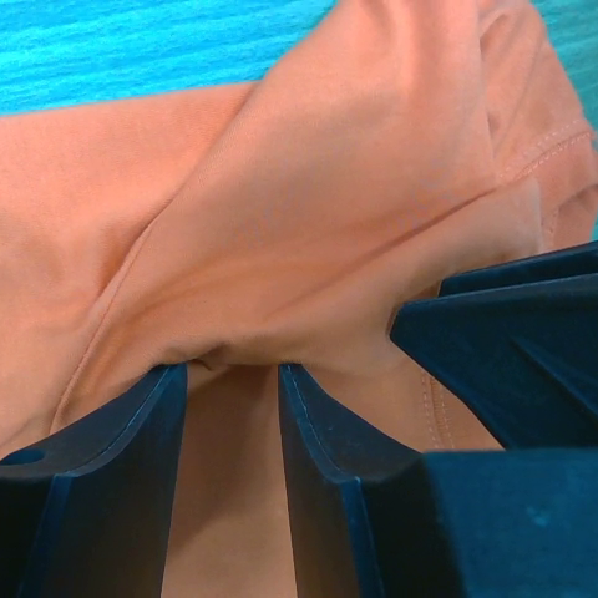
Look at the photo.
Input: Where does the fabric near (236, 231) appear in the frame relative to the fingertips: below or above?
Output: above
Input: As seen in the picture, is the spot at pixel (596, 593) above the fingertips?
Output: no
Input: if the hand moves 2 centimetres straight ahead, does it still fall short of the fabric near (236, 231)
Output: yes
